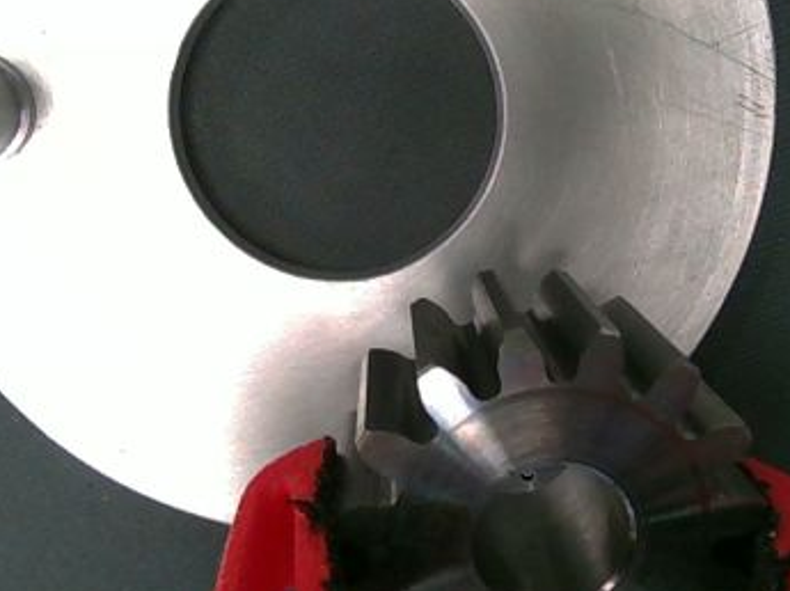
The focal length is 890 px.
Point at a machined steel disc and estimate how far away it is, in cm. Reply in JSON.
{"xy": [111, 326], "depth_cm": 13.5}
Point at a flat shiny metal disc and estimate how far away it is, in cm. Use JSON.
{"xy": [42, 303], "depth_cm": 13.4}
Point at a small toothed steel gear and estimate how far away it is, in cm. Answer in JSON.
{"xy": [546, 509], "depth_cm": 8.6}
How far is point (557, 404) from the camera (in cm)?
8.3
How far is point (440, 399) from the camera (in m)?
0.084
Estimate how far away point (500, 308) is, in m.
0.105
